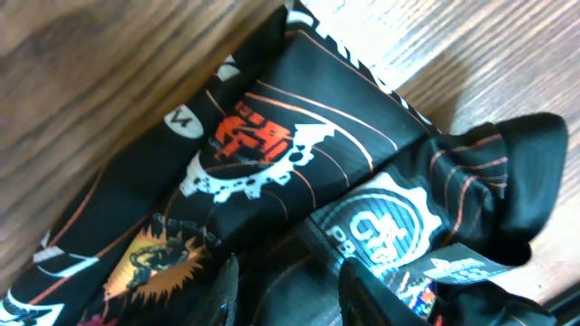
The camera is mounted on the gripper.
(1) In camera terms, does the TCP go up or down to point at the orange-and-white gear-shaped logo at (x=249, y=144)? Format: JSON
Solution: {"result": "up"}
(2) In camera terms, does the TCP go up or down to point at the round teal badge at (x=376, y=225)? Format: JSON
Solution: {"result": "up"}
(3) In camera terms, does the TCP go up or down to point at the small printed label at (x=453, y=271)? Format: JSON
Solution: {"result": "down"}
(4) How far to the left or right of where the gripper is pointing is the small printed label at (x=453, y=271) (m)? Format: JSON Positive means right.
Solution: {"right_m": 0.063}
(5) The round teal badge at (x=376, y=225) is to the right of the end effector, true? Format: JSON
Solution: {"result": true}
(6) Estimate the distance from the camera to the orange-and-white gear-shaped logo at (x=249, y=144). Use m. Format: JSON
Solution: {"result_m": 0.081}
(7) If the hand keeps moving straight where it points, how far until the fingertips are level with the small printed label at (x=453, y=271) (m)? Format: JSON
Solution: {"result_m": 0.012}
